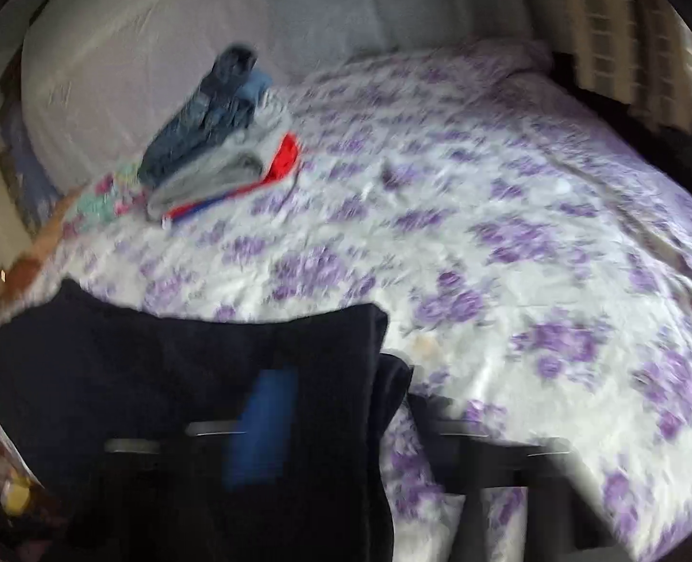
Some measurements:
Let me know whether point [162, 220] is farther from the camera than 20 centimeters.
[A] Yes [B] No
[A]
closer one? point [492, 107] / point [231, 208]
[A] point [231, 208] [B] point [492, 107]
[A]
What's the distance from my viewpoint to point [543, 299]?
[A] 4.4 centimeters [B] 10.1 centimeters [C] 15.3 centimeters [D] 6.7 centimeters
[C]
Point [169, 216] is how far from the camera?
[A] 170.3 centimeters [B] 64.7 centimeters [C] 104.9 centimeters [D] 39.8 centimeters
[D]
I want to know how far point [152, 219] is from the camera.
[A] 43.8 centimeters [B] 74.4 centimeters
[A]
